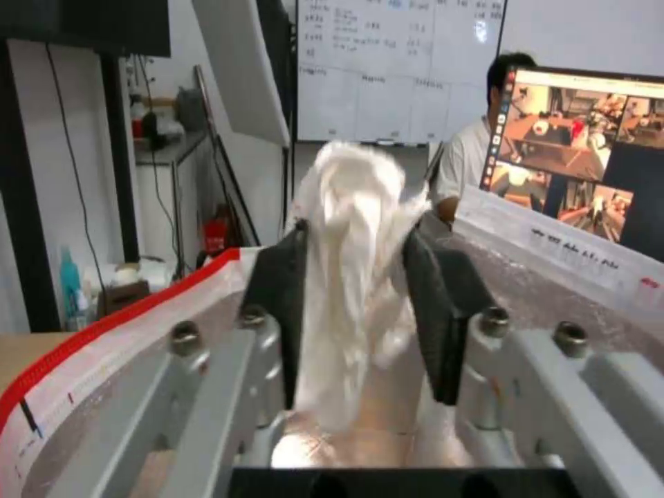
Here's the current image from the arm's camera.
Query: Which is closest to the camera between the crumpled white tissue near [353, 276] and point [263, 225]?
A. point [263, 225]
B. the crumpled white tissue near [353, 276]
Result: B.
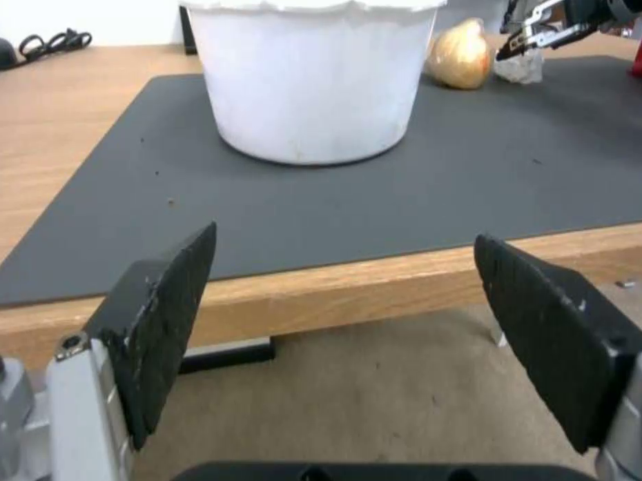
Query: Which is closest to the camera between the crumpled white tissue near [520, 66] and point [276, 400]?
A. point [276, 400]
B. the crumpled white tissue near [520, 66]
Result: B.
